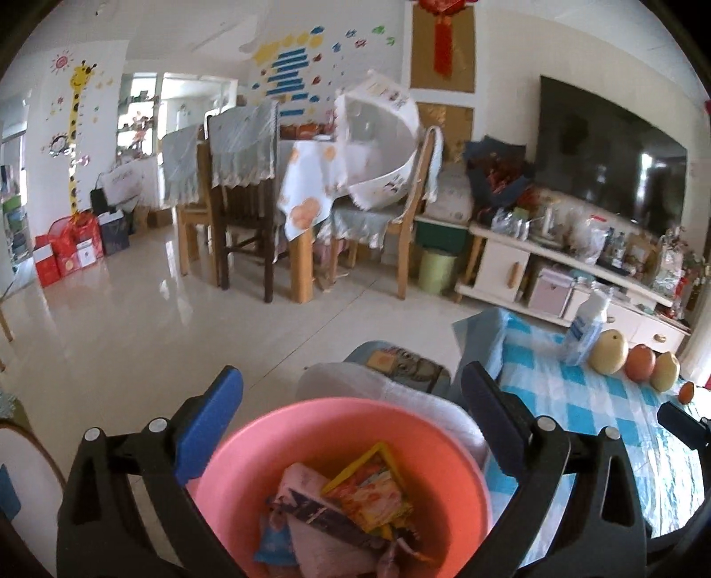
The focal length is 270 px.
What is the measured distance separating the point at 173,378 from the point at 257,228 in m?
0.757

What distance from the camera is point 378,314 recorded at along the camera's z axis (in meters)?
1.327

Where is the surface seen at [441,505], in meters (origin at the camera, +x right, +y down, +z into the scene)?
(0.080, 0.192, 0.177)

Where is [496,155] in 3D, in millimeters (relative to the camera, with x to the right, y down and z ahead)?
(789, -735, 1203)

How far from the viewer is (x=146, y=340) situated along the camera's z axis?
0.979 m

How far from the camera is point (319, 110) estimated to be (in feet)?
5.639

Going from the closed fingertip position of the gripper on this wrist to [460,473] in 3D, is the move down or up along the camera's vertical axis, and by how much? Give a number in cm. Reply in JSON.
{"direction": "down", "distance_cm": 11.0}

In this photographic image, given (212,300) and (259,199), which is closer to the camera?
(259,199)

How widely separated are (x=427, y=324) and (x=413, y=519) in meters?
1.113

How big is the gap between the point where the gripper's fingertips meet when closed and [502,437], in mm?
80

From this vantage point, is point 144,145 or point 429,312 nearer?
point 429,312

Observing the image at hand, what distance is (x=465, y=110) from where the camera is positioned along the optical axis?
4.120 ft

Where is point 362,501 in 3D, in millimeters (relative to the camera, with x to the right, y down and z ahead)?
(10, 199, 201)

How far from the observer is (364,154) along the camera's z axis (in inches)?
47.55

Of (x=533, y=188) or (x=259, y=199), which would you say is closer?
(x=259, y=199)

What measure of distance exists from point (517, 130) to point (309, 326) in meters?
1.577

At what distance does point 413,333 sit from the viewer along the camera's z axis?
119.9cm

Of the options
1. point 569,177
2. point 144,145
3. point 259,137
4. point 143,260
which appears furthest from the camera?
point 144,145

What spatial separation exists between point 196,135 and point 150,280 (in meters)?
1.024

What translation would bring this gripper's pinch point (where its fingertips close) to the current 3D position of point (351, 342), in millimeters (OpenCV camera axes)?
(2, 182, 988)

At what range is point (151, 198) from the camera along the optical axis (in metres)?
2.292

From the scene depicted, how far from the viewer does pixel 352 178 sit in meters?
1.111

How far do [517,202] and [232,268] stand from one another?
1.807m

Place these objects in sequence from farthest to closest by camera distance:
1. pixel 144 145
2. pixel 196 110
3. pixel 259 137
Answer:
1. pixel 196 110
2. pixel 144 145
3. pixel 259 137

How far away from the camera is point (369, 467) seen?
8.87 inches

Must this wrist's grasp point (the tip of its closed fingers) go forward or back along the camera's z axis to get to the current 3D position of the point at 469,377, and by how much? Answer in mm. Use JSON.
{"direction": "back", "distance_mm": 29}

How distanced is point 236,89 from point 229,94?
156mm
